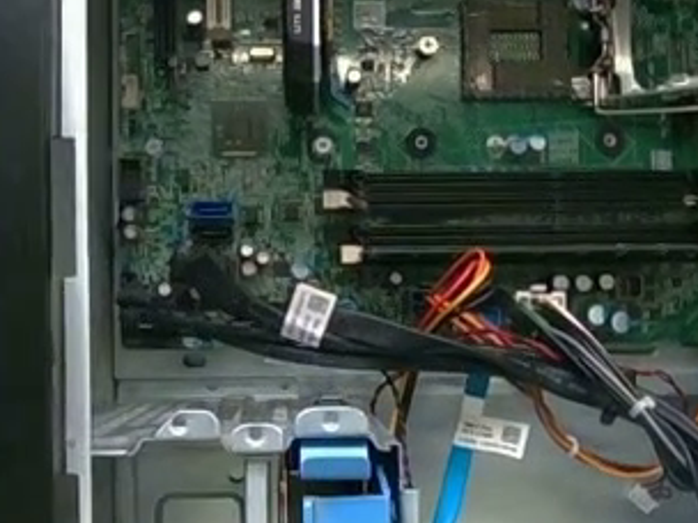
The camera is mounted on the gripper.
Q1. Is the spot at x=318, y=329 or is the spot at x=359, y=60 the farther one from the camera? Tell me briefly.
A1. The spot at x=359, y=60 is further.

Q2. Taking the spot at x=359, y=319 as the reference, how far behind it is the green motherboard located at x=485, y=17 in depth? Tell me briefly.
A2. I'd say 8.4cm.

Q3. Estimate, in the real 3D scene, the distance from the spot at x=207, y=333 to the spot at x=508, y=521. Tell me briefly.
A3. Close to 15.7cm.

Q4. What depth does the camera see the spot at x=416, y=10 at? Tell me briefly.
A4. Looks like 36.8cm.

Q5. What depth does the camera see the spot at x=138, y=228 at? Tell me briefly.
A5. Around 35.1cm.

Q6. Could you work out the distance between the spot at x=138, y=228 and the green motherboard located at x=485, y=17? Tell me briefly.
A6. Just about 16.0cm.

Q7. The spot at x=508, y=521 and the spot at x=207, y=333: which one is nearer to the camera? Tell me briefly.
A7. The spot at x=207, y=333 is closer to the camera.

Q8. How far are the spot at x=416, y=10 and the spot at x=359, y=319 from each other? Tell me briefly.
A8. Best guess: 14.7cm.

